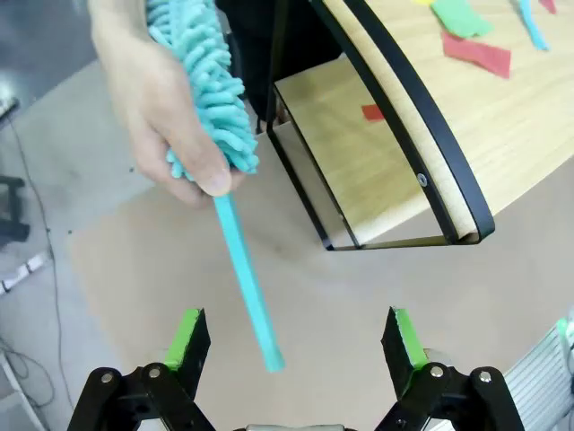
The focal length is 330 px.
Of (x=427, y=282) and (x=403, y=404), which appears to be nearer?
(x=403, y=404)

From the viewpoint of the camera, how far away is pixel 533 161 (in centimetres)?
16.0

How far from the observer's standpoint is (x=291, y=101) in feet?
1.108

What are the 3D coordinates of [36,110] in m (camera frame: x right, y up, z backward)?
(-1.424, 0.616, -1.344)

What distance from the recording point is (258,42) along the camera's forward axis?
48.8 cm

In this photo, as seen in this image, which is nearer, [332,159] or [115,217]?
[332,159]

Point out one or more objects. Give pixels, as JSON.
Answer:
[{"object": "duster handle", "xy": [247, 287]}]

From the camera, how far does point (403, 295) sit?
49.3 centimetres

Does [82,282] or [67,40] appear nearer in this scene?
[82,282]

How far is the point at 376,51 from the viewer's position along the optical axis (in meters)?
0.156

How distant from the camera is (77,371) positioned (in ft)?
3.980

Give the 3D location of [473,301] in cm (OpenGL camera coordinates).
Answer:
(32.3, -14.1, -50.4)

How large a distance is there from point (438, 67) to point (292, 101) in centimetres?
20.2

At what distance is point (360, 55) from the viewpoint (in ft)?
0.521

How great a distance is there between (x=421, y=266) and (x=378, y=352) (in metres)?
0.156

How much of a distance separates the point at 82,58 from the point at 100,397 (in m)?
1.971

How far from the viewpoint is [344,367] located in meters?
0.473

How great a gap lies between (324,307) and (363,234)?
190 mm
